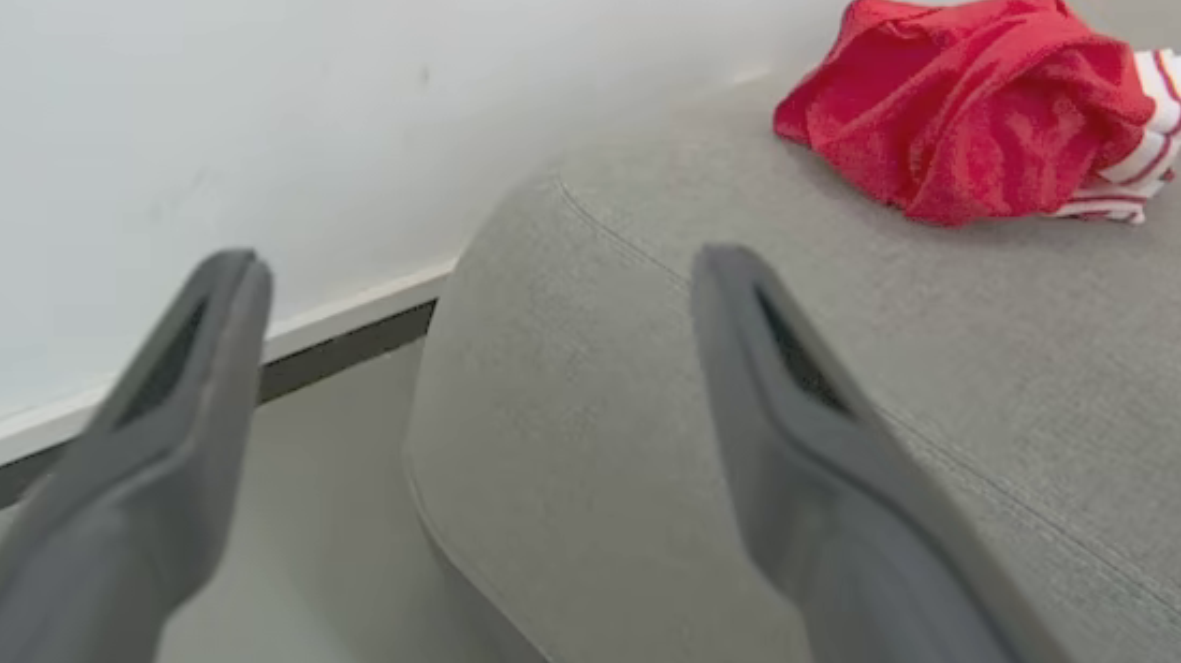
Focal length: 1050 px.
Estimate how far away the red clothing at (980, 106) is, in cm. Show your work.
Physical span ≈ 12.5 cm
Opposite edges: (843, 15), (1086, 177)
Span in pixels = √((1086 − 843)² + (177 − 15)²) = 292 px
Distance from the camera = focal length × physical span ÷ span in pixels = 1050 × 12.5 ÷ 292 = 44.9 cm
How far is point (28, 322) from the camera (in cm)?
63.6
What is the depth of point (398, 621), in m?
0.665
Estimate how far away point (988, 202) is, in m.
0.448
